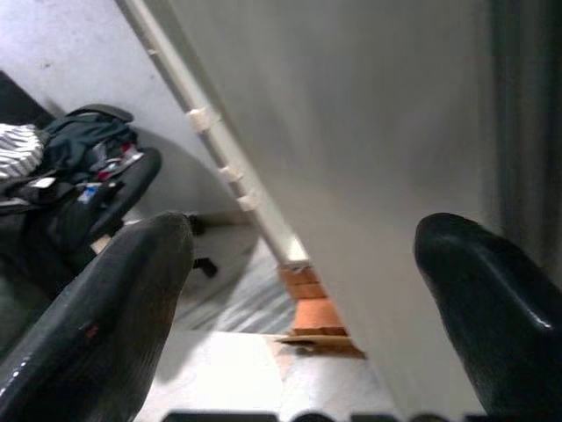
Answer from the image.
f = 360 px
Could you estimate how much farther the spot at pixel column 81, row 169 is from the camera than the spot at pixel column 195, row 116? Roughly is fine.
40 centimetres.

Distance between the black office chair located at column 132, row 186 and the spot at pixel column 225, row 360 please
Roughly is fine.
58 centimetres.

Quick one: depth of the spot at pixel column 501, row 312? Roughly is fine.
7 centimetres.

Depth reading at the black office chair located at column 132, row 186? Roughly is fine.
107 centimetres.

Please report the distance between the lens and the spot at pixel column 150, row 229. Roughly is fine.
8 centimetres.

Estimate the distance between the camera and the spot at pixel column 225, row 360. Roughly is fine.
103 centimetres.

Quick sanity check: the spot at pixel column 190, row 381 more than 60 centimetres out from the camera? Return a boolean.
True

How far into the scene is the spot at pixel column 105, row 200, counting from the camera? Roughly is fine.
101 centimetres.

